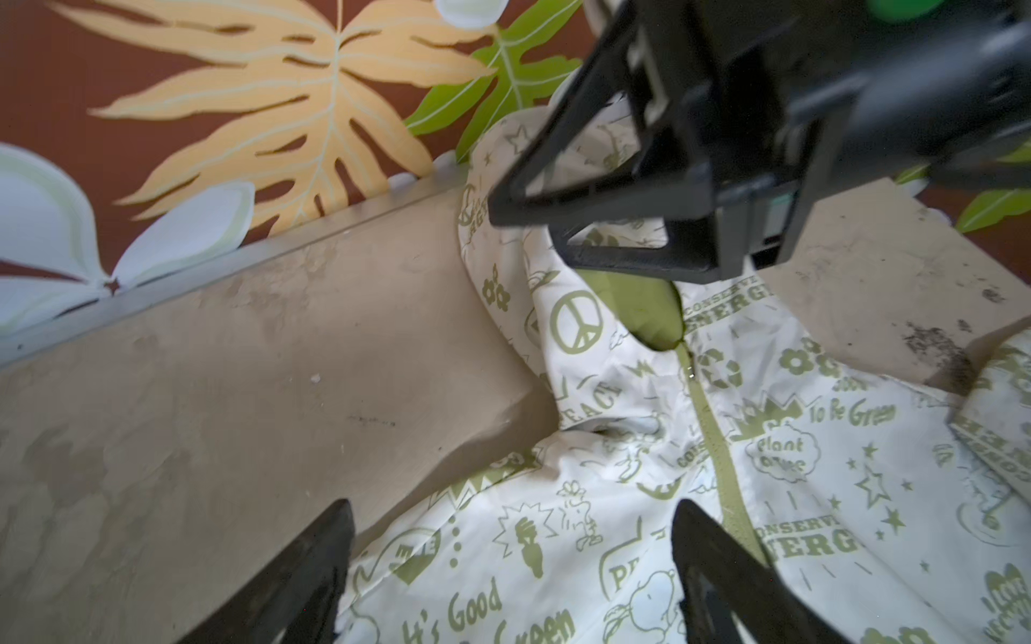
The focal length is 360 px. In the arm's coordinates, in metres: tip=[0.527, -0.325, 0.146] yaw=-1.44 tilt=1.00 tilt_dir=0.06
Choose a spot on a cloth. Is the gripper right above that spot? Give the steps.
Cloth: pixel (710, 408)
Going straight down, the gripper lands at: (490, 531)
Error right in the image ≈ 0.141 m
Error up in the image ≈ 0.065 m
Image right, in the arm's axes = (cos(yaw), sin(yaw)) = (cos(-1.44), sin(-1.44)) = (0.130, -0.991)
Image up, in the arm's axes = (-sin(yaw), cos(yaw)) = (0.991, 0.130)
Move = error right × image right + error up × image up = 0.141 × (0.130, -0.991) + 0.065 × (0.991, 0.130) = (0.083, -0.131) m
Goal = tip + move = (0.527, -0.325) + (0.083, -0.131) = (0.610, -0.456) m
Distance to move = √(0.083² + (-0.131)²) = 0.155 m
Lined up (within 0.02 m)? 0.155 ≥ 0.02, so no
